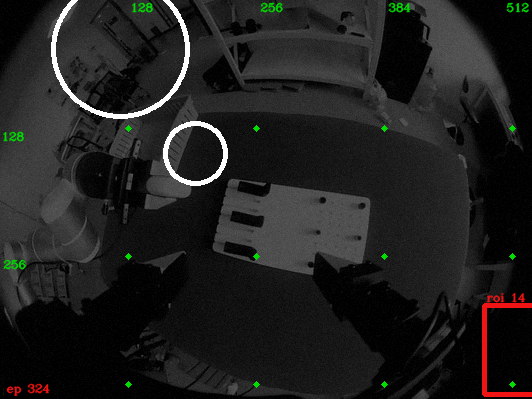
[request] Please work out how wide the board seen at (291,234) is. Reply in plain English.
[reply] The span of the board seen at (291,234) from edge to edge is 15.7 centimetres.
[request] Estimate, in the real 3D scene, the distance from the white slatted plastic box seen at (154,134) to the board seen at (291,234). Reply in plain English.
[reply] The white slatted plastic box seen at (154,134) and the board seen at (291,234) sit about 54.9 centimetres from each other.
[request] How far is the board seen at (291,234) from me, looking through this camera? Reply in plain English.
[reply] The distance between the lens and the board seen at (291,234) is 31.7 centimetres.
